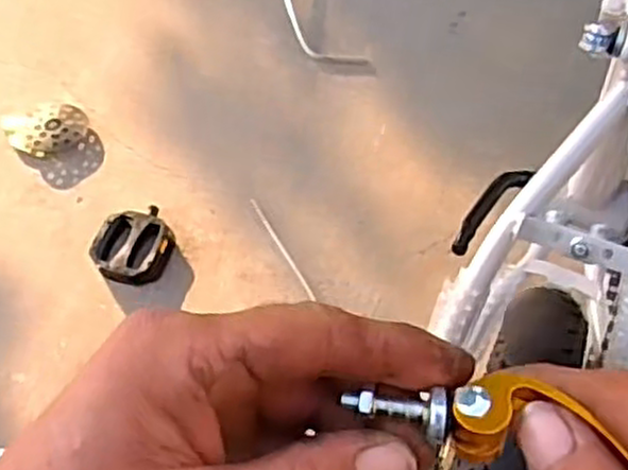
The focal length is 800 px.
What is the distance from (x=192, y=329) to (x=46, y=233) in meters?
0.69

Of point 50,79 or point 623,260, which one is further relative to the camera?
point 50,79

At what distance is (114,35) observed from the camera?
40.15 inches

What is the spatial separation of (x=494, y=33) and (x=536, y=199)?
596 millimetres

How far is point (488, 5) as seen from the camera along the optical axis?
100.8cm

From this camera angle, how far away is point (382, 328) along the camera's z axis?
21.8 cm

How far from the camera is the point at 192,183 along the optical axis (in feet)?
2.90

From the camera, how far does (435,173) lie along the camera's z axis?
2.834 feet

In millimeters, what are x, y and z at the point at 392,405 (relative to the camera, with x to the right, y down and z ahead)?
(22, 47, 222)

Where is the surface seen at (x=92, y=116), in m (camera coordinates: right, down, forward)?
(-0.256, -0.138, 0.933)

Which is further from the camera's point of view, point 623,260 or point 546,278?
point 546,278

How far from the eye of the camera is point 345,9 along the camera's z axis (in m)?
1.03

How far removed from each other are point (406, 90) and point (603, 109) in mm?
533

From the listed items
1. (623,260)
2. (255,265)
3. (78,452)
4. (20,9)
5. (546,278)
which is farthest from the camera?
(20,9)

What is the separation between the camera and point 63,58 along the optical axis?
1.00 meters

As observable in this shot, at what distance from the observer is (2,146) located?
909mm

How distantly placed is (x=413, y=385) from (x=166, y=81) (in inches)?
31.94

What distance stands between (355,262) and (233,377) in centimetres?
61.7

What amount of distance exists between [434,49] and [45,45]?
48.9 cm

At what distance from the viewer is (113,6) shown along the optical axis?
3.440 feet

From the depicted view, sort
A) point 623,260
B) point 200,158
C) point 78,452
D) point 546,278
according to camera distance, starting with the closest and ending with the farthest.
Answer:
point 78,452 → point 623,260 → point 546,278 → point 200,158

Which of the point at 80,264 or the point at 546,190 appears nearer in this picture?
the point at 546,190

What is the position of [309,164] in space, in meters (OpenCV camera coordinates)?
(-0.005, -0.078, 0.889)
